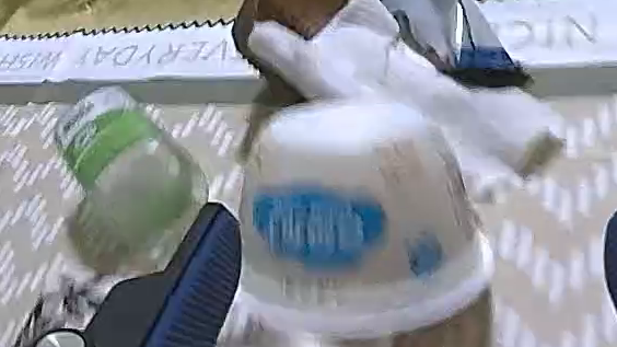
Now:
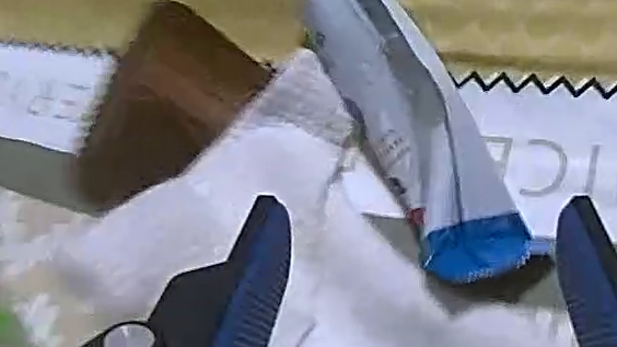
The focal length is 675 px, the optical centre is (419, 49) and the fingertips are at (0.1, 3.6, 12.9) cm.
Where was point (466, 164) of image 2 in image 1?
[474, 23]
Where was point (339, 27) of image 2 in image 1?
out of view
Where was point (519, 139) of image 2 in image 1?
[503, 23]
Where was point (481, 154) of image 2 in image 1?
[483, 21]
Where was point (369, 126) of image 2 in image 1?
[410, 23]
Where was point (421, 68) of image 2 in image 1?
out of view
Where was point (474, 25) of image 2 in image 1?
out of view
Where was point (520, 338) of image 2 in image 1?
[516, 102]
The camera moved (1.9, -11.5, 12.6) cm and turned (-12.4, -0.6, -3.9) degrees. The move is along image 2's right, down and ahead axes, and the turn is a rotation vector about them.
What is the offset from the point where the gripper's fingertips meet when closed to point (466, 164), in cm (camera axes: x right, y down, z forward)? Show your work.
Match in image 1: (474, 23)
Lens distortion: small
Corrected for the turn = (474, 23) rotated by (12.4, 0.6, 3.9) degrees = (490, -123)
Parallax in y = -123 - 164 = -287 px
Pixels from centre = -123 - 49 = -172 px
Depth = (focal length * move down - pixels from centre * move ahead) / parallax = (675 * (-11.5) - (-172) * 12.6) / (-287) = (-7762.5 - (-2167.2)) / (-287) = -5595.3 / (-287) = 19.5 cm
Right of the camera = (x - centre x) * depth / focal length = (466 - 419) * 19.5 / 675 = 1.4 cm
Down from the camera = (y - centre y) * depth / focal length = (164 - 49) * 19.5 / 675 = 3.3 cm
Offset = (right, down, depth) - fingertips = (1.4, 3.3, 19.5) - (0.1, 3.6, 12.9) = (1.3, -0.3, 6.6) cm
Between the fingers? no
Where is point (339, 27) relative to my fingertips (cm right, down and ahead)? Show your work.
Match in image 1: out of view, so can't triangulate
Depth ≈ 22.1 cm
Right of the camera = (x - centre x) * depth / focal length = (339 - 419) * 22.1 / 675 = -2.6 cm
Down from the camera = (y - centre y) * depth / focal length = (27 - 49) * 22.1 / 675 = -0.7 cm
Offset = (right, down, depth) - fingertips = (-2.6, -0.7, 22.1) - (0.1, 3.6, 12.9) = (-2.7, -4.3, 9.2) cm
Between the fingers? no
